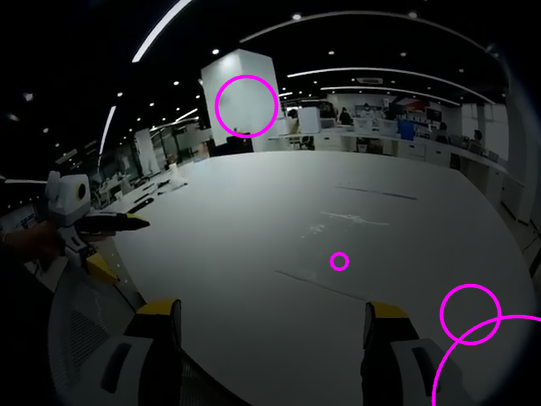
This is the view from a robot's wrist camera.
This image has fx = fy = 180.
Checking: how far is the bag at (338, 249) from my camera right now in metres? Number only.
0.3
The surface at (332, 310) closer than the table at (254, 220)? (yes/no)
Yes.
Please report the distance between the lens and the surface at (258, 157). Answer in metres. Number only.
1.2
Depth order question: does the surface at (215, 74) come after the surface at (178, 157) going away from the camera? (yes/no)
No.
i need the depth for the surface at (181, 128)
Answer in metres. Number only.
4.8
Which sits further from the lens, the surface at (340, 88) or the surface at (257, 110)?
surface at (340, 88)
